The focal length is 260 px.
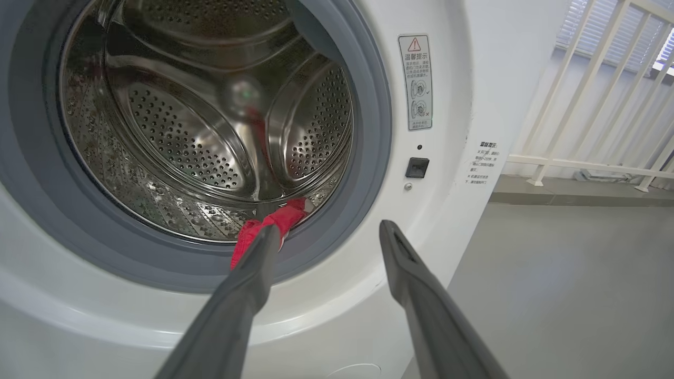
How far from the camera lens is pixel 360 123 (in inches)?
8.72

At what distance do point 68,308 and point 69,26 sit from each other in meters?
0.252

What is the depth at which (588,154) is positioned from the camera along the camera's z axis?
4.388ft

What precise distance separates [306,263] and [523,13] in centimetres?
29.2

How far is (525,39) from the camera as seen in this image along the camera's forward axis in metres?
0.197

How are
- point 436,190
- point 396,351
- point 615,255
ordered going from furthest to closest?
point 615,255 → point 396,351 → point 436,190

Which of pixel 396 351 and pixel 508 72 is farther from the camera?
pixel 396 351

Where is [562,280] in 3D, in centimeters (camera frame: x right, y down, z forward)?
(72.1, 31.2, 78.6)

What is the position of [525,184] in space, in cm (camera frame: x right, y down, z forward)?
(97.5, 0.6, 129.7)

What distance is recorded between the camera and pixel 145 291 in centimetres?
24.5

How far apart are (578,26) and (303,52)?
1.285m

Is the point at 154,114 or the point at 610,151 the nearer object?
the point at 154,114

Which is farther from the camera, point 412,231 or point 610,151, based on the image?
point 610,151

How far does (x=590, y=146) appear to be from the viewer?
1316 millimetres

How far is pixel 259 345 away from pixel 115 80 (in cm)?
47.6

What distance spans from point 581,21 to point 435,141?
1355 millimetres

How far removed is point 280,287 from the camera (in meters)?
0.286

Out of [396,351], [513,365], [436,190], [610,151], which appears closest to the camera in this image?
[436,190]

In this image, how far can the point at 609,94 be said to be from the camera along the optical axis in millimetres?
1173

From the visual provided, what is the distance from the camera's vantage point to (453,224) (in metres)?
0.275

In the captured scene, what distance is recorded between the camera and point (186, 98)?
0.461 metres

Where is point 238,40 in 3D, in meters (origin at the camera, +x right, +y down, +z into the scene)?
(-0.164, -0.241, 0.424)

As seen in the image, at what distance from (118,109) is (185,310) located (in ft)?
1.288
